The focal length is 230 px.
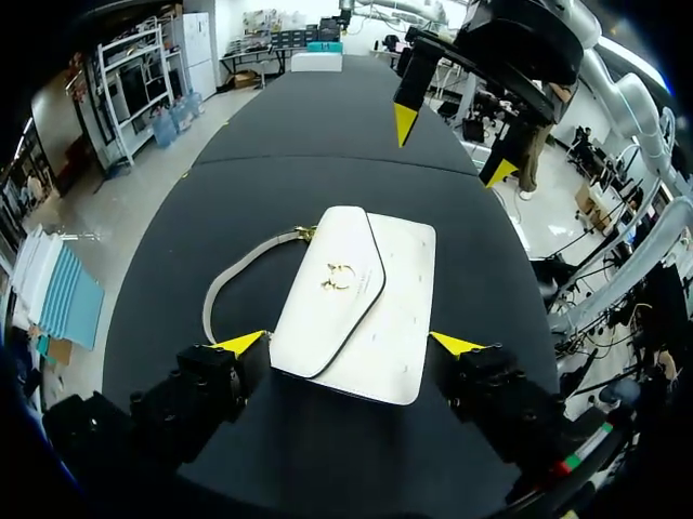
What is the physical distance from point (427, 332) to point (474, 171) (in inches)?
18.28

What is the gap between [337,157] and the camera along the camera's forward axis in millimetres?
444

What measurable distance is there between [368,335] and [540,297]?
0.333 metres

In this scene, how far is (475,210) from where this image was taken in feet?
1.275

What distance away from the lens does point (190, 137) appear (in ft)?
7.017

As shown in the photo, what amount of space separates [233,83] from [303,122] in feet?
17.812

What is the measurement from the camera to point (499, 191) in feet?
6.407

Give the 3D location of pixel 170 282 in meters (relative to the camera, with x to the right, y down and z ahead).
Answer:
(-0.255, 0.037, 0.260)

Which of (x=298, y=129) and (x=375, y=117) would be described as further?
(x=375, y=117)

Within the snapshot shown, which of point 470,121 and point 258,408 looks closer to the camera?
point 258,408

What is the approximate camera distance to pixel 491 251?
33.4 centimetres

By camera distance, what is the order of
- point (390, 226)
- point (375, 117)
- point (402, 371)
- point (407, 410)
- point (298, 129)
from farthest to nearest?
point (375, 117) → point (298, 129) → point (390, 226) → point (407, 410) → point (402, 371)

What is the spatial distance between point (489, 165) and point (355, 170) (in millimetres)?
283

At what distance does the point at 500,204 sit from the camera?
41.1 centimetres

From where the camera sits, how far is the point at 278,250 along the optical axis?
1.001 feet

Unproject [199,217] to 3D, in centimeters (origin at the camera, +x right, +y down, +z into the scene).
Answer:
(-24.9, -6.7, 33.0)

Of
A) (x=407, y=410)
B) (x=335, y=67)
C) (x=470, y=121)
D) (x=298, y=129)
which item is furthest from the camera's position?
(x=470, y=121)

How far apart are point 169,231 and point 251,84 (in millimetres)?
5378

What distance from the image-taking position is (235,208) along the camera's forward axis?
1.132 feet

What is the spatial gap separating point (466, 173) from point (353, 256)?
0.406 meters

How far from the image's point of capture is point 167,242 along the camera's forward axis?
0.297 meters

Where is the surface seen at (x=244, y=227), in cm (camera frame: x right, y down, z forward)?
(-15.5, -4.5, 32.3)

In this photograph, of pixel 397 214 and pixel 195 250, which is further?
pixel 397 214
